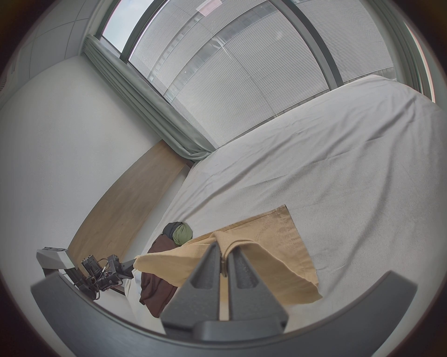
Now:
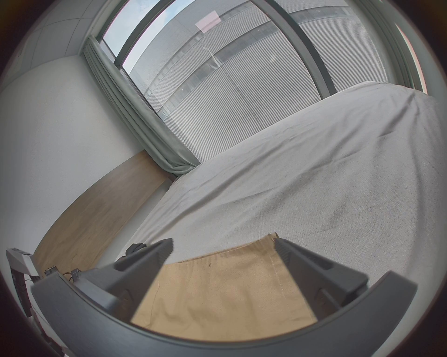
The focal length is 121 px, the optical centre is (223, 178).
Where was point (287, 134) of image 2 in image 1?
[296, 128]
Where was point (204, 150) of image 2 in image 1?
[218, 137]
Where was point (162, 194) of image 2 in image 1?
[183, 179]
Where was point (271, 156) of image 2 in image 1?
[282, 148]
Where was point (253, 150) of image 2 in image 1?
[267, 140]
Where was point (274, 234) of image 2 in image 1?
[284, 206]
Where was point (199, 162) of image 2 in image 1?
[214, 148]
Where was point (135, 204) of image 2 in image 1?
[160, 190]
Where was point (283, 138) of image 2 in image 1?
[292, 131]
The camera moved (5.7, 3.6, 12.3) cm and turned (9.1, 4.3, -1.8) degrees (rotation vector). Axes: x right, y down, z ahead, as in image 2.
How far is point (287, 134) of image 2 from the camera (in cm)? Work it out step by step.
Match in image 1: (296, 128)
Lens distortion: too large to triangulate
Depth by eye ≈ 49.2 cm
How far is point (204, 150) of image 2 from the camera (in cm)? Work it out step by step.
Match in image 1: (218, 137)
Lens distortion: small
With the camera's turn undone = (218, 137) rotated by (-9.1, -4.3, 1.8) degrees = (210, 157)
Shift in y = 157 - 150 = 7 px, too small to triangulate
Depth by eye ≈ 119.7 cm
